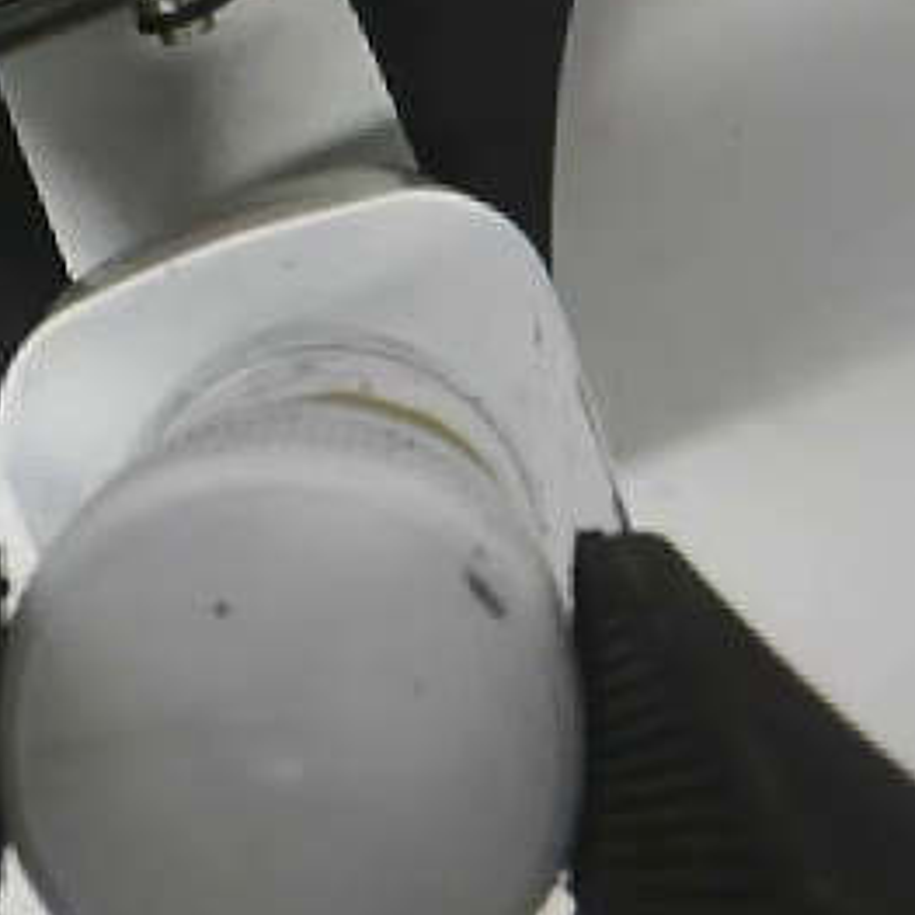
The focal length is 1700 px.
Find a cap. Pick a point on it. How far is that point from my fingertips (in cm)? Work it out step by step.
Where the fingertips would meet: at (294, 663), depth ≈ 12.1 cm
Cap: at (287, 756), depth ≈ 10.6 cm
Forward = object depth - fingertip depth = 10.6 - 12.1 = -1.5 cm
Right of the fingertips ≈ 0.0 cm
Down from the fingertips ≈ 0.3 cm
Distance = sqrt(forward^2 + right^2 + down^2) = sqrt((-1.5)^2 + 0.0^2 + 0.3^2) = 1.5 cm
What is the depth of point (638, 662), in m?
0.100
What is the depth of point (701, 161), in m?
0.247
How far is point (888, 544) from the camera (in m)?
0.252
